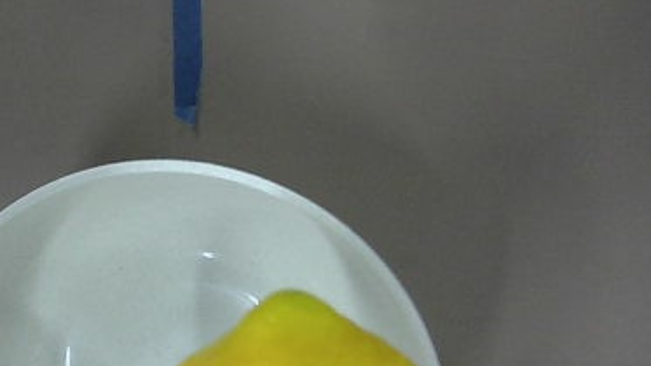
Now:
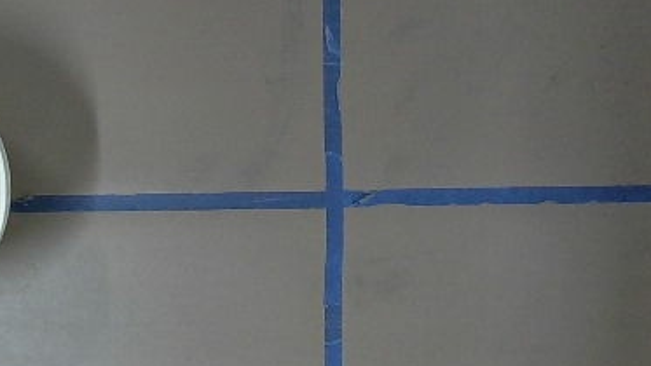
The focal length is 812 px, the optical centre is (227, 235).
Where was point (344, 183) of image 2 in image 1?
out of view
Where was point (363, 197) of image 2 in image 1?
out of view
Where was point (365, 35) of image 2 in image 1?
out of view
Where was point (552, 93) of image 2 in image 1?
out of view
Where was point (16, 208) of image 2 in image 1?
out of view
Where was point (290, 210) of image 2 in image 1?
out of view
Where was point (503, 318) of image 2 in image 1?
out of view
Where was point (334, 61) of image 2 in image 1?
out of view
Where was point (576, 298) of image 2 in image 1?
out of view
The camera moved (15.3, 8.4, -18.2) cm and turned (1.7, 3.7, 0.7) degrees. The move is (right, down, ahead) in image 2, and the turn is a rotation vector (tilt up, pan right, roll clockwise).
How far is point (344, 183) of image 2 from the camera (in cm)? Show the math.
Match in image 1: out of view, so can't triangulate
Estimated depth ≈ 46.7 cm
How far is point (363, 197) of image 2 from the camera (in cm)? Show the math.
Match in image 1: out of view, so can't triangulate
Estimated depth ≈ 46.8 cm
